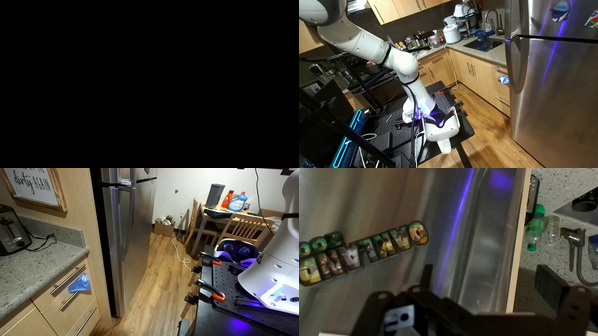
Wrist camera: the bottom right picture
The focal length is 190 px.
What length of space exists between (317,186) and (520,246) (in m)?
0.341

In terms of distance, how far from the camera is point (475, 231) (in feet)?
0.893

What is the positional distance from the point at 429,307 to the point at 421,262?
0.501 ft

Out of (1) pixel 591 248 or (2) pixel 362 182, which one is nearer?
(2) pixel 362 182

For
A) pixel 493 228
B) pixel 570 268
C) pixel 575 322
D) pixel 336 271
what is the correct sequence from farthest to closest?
pixel 570 268 → pixel 493 228 → pixel 336 271 → pixel 575 322

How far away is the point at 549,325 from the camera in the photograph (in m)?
0.087

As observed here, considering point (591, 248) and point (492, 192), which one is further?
point (591, 248)

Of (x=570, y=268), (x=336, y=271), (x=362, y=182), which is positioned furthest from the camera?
(x=570, y=268)

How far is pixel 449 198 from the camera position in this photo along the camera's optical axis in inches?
10.65

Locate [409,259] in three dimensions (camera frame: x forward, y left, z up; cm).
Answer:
(23.9, 4.9, -0.9)

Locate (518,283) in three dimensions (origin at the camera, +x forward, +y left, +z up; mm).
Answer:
(1111, -413, -186)

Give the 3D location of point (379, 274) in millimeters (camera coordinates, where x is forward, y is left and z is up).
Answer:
(228, 84, -28)

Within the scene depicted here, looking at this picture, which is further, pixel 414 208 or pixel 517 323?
pixel 414 208

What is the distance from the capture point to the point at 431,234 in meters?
0.254

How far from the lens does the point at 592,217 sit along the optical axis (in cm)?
115.4

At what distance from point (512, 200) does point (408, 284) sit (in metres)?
0.206

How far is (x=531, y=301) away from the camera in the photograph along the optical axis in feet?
3.610

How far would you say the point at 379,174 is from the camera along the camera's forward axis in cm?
25.4

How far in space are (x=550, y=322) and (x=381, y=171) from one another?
0.260 metres

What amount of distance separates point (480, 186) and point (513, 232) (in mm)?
89

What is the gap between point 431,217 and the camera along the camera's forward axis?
0.259 metres

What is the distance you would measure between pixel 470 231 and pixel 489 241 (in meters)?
0.032

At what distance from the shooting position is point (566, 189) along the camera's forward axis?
2.923 ft
